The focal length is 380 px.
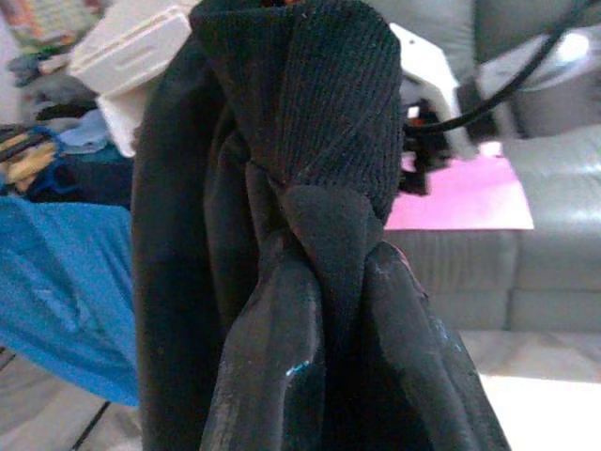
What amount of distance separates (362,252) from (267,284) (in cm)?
1.9

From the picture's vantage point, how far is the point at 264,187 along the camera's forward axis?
101 mm

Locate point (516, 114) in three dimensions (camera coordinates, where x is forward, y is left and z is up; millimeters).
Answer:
(237, -136, 70)

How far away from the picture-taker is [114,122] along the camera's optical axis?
108.9 cm

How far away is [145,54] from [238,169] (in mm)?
1080

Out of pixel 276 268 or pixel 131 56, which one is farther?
pixel 131 56

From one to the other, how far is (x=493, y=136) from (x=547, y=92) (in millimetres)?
41

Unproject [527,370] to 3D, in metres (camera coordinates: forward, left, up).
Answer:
(0.913, -0.551, -0.356)

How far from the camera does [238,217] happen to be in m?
0.114

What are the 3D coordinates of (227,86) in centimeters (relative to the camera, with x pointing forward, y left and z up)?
(9.9, 2.0, 3.6)

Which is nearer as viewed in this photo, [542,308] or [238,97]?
[238,97]

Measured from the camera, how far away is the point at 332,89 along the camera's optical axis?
78mm

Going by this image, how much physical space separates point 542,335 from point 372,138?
1.106m

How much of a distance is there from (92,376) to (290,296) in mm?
950

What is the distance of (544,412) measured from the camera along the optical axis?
832 mm

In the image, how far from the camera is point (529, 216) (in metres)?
0.755

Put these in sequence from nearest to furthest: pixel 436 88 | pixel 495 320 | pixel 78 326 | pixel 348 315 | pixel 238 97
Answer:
pixel 348 315
pixel 238 97
pixel 436 88
pixel 78 326
pixel 495 320

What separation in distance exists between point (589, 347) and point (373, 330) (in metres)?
1.132

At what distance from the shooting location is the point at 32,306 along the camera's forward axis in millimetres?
738

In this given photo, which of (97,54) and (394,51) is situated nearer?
(394,51)

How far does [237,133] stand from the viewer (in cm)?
11.6

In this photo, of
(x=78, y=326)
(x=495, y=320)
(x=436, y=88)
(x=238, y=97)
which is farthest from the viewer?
(x=495, y=320)

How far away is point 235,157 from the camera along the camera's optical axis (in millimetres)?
116
